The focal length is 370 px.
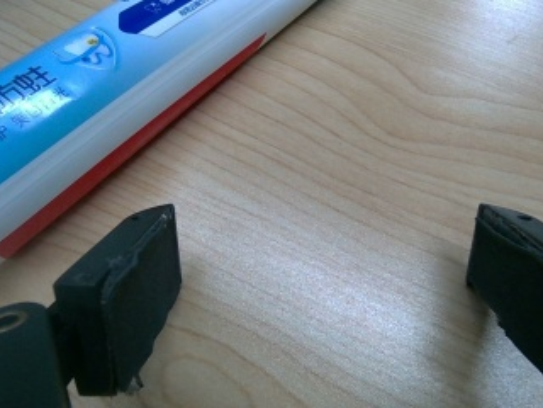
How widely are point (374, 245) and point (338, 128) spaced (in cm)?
4.5

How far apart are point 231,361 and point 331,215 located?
50mm

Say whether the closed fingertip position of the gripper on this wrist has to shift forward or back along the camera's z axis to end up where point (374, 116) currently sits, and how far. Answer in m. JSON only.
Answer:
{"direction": "forward", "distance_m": 0.019}

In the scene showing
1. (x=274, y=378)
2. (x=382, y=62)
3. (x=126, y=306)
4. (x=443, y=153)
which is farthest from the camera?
(x=382, y=62)

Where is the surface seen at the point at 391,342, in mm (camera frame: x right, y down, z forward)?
(32, 36, 95)

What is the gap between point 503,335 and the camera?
9.4 cm

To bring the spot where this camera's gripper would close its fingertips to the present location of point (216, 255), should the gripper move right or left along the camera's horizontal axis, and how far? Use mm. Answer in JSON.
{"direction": "left", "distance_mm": 31}

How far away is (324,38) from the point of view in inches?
5.95

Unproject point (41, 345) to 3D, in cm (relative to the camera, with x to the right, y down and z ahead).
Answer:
(-3.2, 2.0, 5.3)

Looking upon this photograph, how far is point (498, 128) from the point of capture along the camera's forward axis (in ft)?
0.410

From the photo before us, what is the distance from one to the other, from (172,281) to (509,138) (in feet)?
0.389

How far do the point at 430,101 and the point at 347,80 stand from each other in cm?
3.2

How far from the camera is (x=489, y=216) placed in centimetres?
7.9

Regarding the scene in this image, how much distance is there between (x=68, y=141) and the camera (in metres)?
0.099

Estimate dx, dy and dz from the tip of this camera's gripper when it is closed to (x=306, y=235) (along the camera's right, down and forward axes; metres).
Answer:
(-0.004, 0.003, -0.001)

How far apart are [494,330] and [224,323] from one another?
7.2 cm

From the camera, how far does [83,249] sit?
114 millimetres

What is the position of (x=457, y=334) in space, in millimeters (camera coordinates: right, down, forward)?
(49, 34, 95)

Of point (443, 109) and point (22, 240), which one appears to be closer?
point (22, 240)

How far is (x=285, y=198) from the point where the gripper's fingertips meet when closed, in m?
0.014

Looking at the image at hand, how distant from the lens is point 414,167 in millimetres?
119

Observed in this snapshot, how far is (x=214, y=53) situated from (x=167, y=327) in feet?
0.283

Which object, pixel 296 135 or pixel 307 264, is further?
pixel 296 135

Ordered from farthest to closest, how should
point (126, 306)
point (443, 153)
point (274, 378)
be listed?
point (443, 153), point (274, 378), point (126, 306)

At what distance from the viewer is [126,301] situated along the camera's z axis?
0.215ft

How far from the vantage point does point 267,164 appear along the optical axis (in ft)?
0.405

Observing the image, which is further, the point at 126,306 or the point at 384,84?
the point at 384,84
